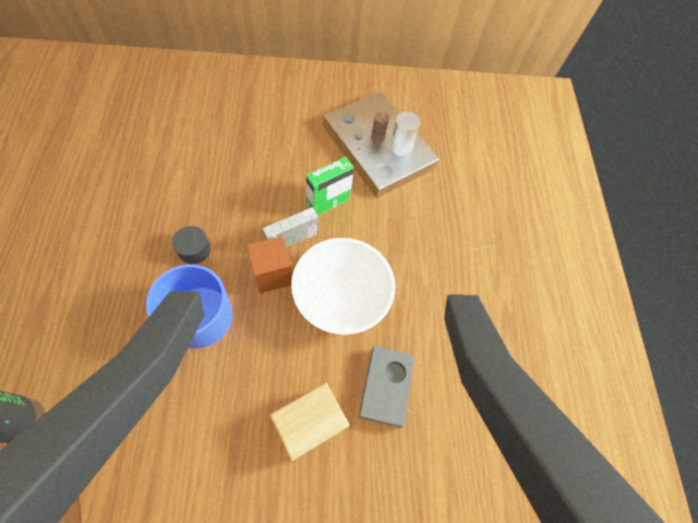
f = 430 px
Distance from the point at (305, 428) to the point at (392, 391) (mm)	83
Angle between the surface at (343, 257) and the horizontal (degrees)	55
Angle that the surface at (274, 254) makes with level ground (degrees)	0
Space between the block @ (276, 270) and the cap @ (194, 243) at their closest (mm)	46
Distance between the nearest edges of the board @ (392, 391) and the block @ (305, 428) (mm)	13
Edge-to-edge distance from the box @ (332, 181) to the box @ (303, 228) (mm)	9
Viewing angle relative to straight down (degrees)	25
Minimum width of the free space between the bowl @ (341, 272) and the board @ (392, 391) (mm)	20
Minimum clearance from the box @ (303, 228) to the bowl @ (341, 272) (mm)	28
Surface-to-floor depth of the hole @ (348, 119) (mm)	11
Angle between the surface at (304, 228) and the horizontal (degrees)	89
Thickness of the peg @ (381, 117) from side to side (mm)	16
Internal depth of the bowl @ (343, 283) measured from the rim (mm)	36
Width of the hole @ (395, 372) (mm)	20
